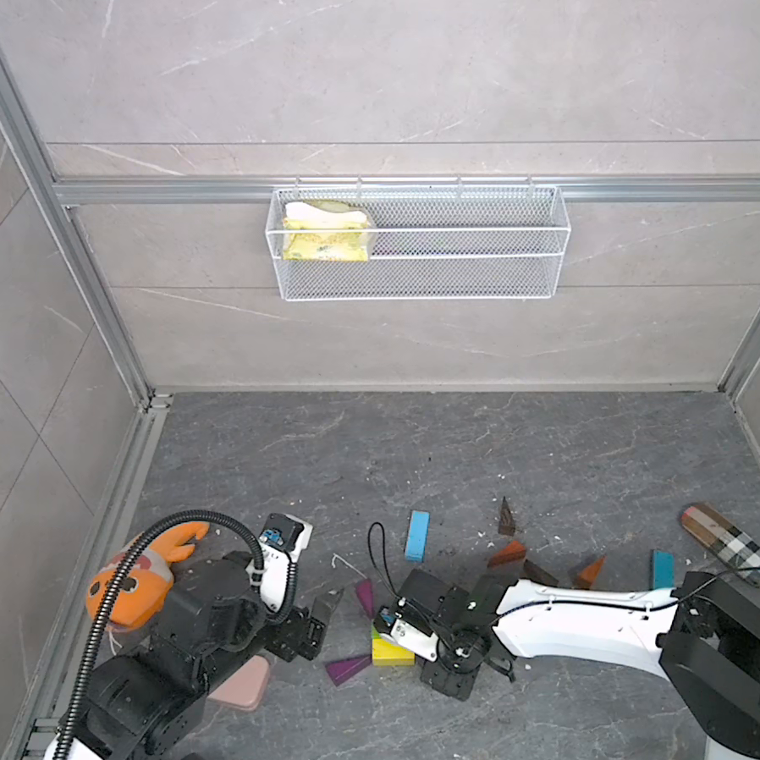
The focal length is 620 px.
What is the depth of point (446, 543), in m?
1.012
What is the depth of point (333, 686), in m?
0.866
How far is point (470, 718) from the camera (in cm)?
83.7
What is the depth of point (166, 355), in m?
1.209
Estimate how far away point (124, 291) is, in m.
1.095
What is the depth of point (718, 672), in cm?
46.5
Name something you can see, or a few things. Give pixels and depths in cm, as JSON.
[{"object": "purple wedge", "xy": [341, 670], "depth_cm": 85.8}, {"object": "pink rounded case", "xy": [246, 690], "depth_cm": 83.9}, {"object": "dark brown wedge upright", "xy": [507, 525], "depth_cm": 100.4}, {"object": "plaid patterned pouch", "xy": [737, 552], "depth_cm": 96.6}, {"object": "orange plush fish toy", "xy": [151, 576], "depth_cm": 88.4}, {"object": "orange red wedge", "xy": [515, 551], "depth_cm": 98.2}]
